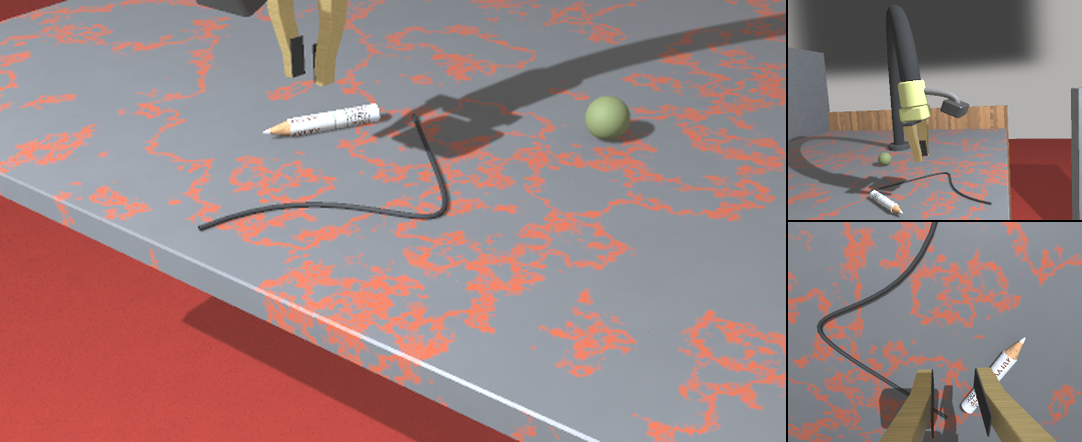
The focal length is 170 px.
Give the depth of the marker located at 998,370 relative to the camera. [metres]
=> 0.198 metres.
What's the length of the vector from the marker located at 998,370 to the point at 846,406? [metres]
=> 0.219 metres.
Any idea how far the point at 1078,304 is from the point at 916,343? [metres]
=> 0.185 metres.
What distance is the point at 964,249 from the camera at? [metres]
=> 0.164 metres.
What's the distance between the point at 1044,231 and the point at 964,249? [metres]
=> 0.075 metres.
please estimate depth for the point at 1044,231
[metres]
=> 0.157 metres.
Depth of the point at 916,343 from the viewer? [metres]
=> 0.206 metres.
